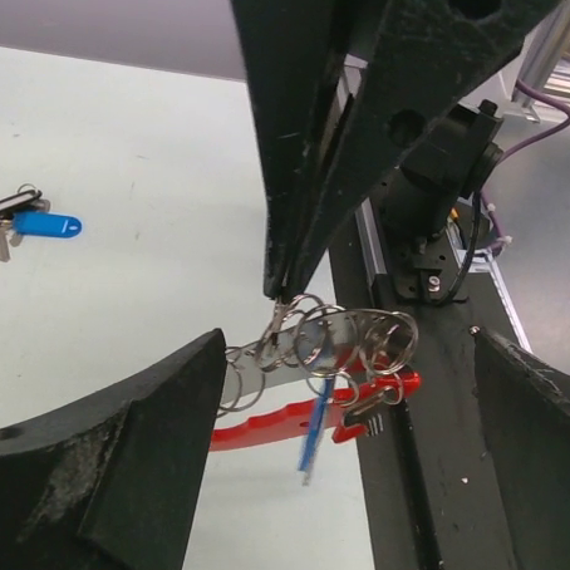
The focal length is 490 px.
Report fingertip-to-blue-capped key near (29, 224) range. In inches, please. Answer in a sentence.
Answer: From the fingertips, the distance to the blue-capped key near (29, 224) comes to 13.8 in.
